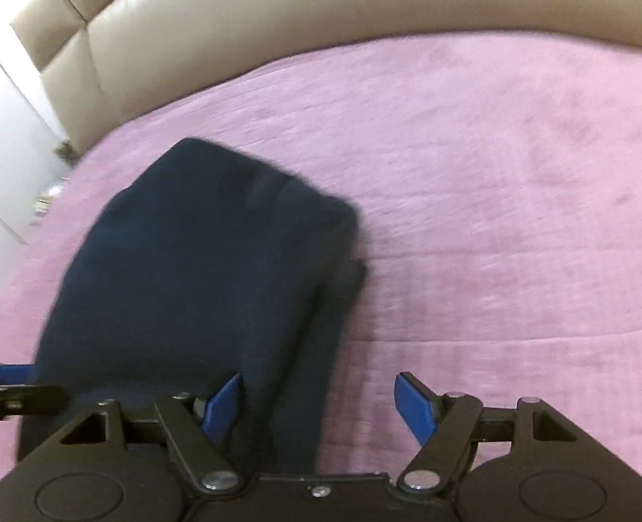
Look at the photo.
quick q: pixel <169, 143> under 80 centimeters from the cam? Reply YES or NO.
YES
Guess how far the pink bedspread near <526, 194> is from the lens. [centimeters]
Roughly 22.7 centimeters from the viewpoint.
Of the two, pixel <254, 422> and pixel <472, 349>, which is closest to the camera?
The closer one is pixel <254, 422>.
Farther one, pixel <605, 251> or pixel <530, 193>?
That's pixel <530, 193>.
Which is closest to the camera between pixel <440, 208> and pixel <477, 278>?
Closer: pixel <477, 278>
How much distance lies between pixel <440, 208> and pixel <477, 278>, point to point in centimeters?
6.8 centimeters
Judging from the image, how far is the pink bedspread near <526, 194> from pixel <605, 251> in centimeters?
Best guess: 7.5 centimeters.
